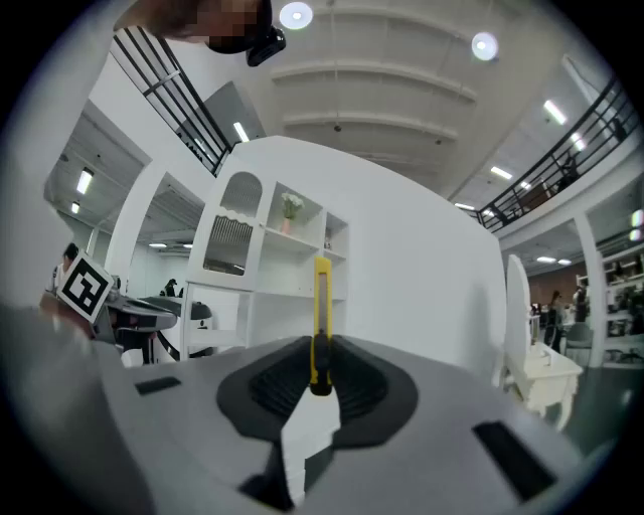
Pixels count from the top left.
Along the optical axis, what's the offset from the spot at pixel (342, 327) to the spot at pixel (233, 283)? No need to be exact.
-0.48m

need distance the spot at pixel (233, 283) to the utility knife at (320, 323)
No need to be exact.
0.63m

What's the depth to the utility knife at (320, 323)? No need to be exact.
0.11m

